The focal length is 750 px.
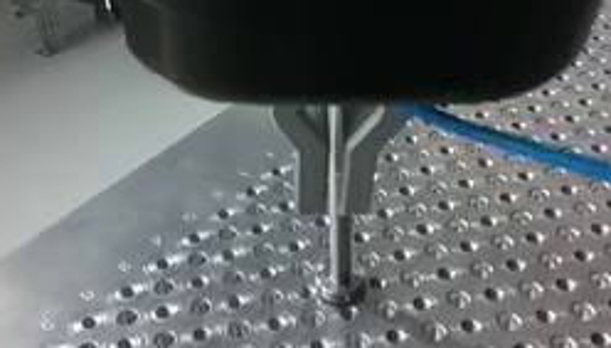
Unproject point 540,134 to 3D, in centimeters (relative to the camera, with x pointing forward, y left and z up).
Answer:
(38.6, -11.9, 2.0)

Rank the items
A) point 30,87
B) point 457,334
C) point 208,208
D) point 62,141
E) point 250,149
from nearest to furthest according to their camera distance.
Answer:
point 457,334
point 208,208
point 250,149
point 62,141
point 30,87

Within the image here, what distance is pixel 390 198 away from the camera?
1.137 feet

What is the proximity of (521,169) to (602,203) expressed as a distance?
1.58 inches

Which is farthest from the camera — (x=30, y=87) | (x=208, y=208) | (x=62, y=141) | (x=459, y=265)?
(x=30, y=87)

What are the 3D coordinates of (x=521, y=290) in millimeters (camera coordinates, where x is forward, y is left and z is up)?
(301, -85, -46)

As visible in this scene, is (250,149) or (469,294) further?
(250,149)

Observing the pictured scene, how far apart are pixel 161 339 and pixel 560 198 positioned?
0.187m

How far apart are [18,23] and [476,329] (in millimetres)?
2199

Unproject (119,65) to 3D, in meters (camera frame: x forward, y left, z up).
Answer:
(1.958, 0.493, 0.287)

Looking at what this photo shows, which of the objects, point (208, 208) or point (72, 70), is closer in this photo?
point (208, 208)

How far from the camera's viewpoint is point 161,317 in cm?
29.2

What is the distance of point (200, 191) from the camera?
357mm

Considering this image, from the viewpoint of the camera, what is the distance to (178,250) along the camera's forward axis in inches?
12.69

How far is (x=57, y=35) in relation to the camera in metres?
2.039

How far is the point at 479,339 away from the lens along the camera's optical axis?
0.278 m

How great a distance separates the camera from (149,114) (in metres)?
1.748

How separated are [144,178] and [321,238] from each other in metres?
0.099

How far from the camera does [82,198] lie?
1.502 metres

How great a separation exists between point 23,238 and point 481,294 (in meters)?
1.271

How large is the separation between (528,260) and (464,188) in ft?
0.169

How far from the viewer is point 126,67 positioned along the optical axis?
76.31 inches

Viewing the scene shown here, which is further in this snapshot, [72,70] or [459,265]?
[72,70]
